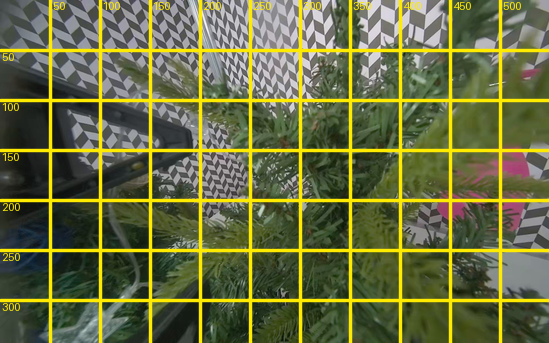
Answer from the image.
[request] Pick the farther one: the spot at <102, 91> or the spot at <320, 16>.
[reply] spot at <102, 91>
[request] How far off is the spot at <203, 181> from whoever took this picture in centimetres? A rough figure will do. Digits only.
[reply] 76
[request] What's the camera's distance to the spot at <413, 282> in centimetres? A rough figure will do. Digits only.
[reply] 7
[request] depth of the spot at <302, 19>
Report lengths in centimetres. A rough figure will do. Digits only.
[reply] 45
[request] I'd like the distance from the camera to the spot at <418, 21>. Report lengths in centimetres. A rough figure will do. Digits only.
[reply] 33
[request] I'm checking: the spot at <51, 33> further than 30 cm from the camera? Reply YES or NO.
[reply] YES.
